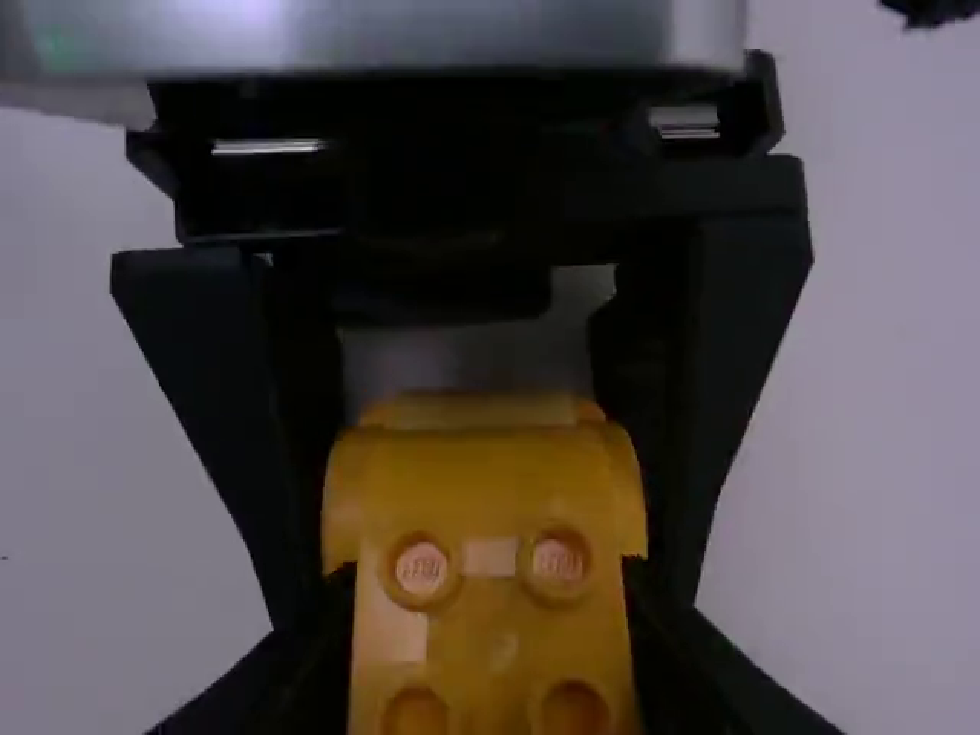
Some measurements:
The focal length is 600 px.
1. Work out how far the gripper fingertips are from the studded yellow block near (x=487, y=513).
roughly 1.0 inches
